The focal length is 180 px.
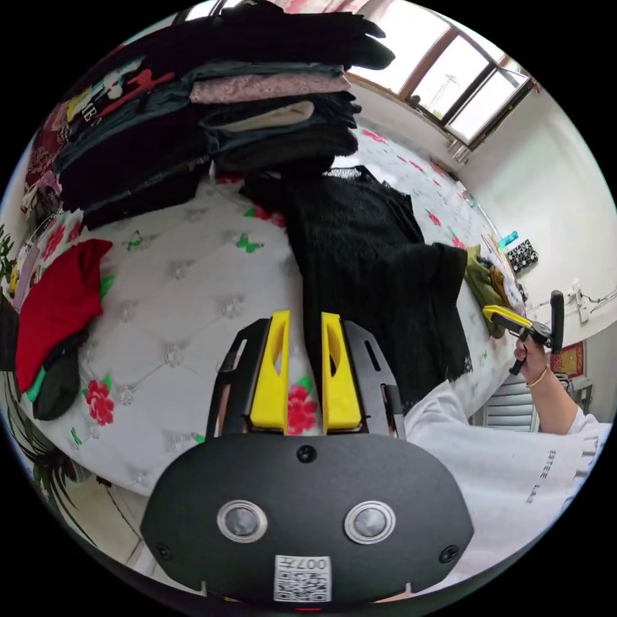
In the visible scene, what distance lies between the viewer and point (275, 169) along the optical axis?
0.390 m

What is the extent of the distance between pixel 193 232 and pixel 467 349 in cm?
75.4

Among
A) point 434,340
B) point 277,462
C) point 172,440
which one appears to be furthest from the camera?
point 434,340

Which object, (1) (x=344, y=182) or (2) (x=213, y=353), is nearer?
(2) (x=213, y=353)

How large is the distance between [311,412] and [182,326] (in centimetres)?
24.0

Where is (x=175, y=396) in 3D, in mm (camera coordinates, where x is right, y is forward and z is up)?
(-202, 201, -121)

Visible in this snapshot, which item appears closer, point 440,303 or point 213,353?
point 213,353

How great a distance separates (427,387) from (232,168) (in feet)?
2.257

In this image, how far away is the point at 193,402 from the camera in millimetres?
209

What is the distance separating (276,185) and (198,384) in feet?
1.459

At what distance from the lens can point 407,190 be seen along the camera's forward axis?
2.077ft

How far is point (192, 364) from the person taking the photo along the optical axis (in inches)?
8.89

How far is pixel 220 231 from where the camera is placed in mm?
304

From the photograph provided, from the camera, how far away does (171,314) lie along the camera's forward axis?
0.769 ft

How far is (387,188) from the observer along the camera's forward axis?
50.6cm

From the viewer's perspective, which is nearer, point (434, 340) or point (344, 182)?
point (434, 340)

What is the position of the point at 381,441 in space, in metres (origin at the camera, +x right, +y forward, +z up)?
(0.023, 0.049, -0.042)

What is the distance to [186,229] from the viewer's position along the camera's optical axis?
281 mm

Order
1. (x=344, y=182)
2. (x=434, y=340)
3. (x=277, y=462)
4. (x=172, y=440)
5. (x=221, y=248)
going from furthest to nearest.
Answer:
(x=344, y=182) → (x=434, y=340) → (x=221, y=248) → (x=172, y=440) → (x=277, y=462)

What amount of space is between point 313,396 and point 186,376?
195 millimetres

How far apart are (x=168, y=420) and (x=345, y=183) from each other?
67.8 cm

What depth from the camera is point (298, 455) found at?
0.047 metres

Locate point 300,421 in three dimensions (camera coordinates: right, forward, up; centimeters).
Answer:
(-1.9, 24.7, -16.3)
